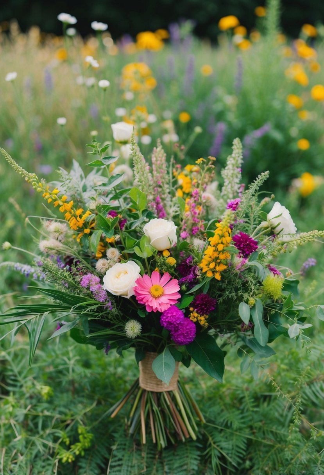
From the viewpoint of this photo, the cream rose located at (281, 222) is 117.3 cm away.
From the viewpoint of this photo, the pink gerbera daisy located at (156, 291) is 116.1 cm away.
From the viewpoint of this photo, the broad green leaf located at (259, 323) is 114.7 cm away.
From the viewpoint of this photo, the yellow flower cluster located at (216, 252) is 112.7 cm away.
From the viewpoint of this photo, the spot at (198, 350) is 122.6 cm away.
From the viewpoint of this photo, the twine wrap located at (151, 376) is 134.1 cm away.
